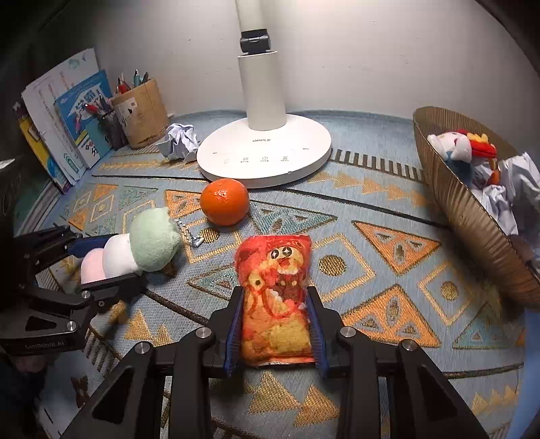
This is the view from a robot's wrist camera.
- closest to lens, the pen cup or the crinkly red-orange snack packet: the crinkly red-orange snack packet
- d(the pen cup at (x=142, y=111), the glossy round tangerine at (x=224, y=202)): 11 inches
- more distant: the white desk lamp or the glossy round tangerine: the white desk lamp
